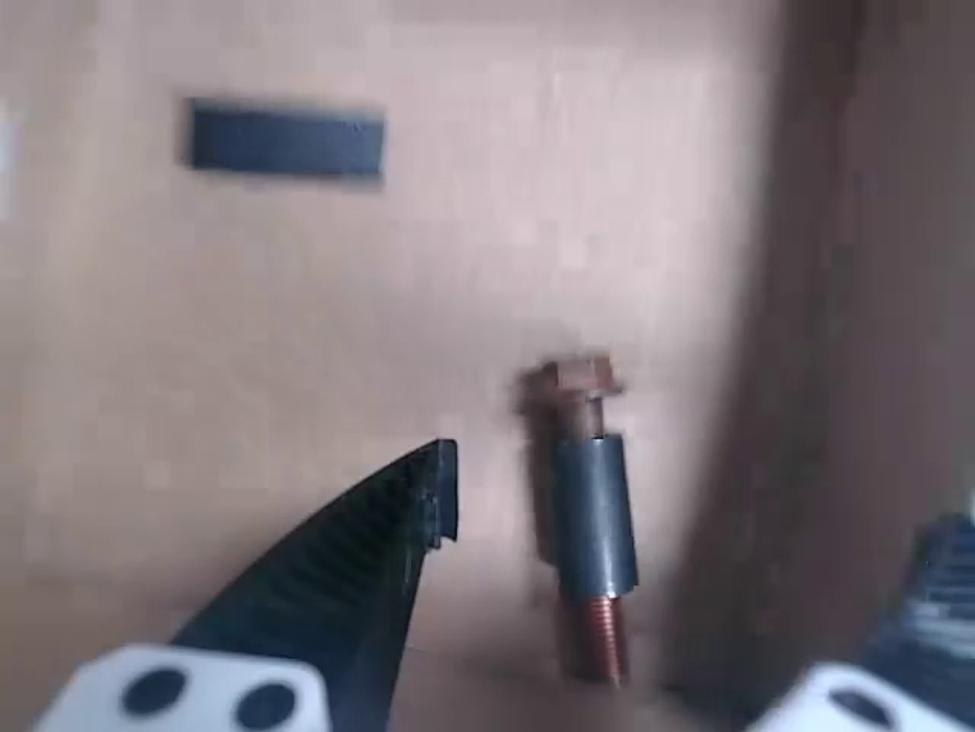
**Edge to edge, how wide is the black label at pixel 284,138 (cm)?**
1.9

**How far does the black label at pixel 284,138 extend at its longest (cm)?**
5.0

